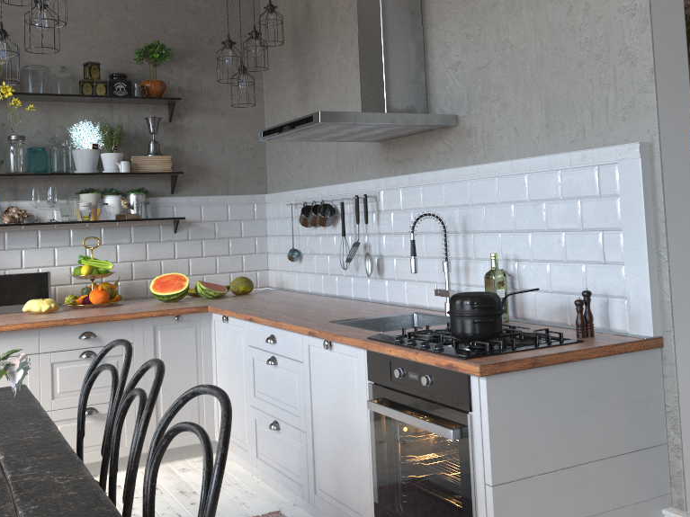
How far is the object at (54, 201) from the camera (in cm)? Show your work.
Edge pixels: (51, 185), (55, 221)
Real size ≈ 21.8 cm
Size in the image = sqrt((55 - 51)^2 + (221 - 185)^2) = 36 px
Focal length ≈ 800 px
Depth = focal length * real size / size in the image = 800 * 21.8 / 36 = 484.4 cm
